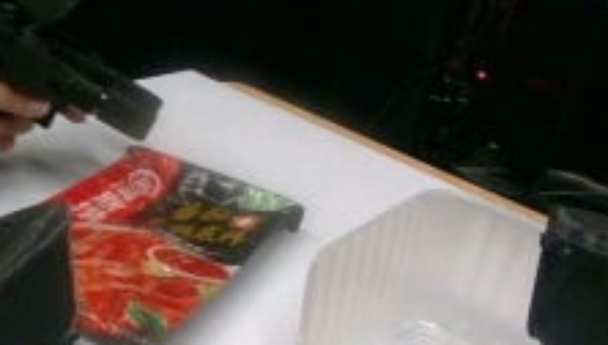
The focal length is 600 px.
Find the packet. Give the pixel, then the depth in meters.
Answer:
[141, 239], 0.358 meters

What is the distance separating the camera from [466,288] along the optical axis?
1.177ft

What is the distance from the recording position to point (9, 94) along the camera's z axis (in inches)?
16.17

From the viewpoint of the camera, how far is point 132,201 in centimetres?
42.3

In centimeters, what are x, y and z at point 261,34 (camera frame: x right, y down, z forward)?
(-12.8, -39.8, 174.7)

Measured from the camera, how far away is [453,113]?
2094 millimetres

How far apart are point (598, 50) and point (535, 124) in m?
0.636

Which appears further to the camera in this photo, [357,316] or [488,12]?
[488,12]

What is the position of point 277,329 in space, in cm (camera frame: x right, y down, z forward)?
(-1.6, 9.5, 35.6)

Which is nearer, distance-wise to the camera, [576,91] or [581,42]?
[576,91]

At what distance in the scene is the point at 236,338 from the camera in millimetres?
343

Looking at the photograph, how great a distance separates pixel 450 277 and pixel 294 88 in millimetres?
1451

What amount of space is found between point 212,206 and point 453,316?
17.9 cm

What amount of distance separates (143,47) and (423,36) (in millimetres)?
760

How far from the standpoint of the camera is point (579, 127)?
2.190 meters

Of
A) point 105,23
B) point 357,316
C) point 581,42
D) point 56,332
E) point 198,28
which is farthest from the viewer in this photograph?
point 581,42

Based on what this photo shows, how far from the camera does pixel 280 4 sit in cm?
171.5

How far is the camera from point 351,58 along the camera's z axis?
1.687 metres
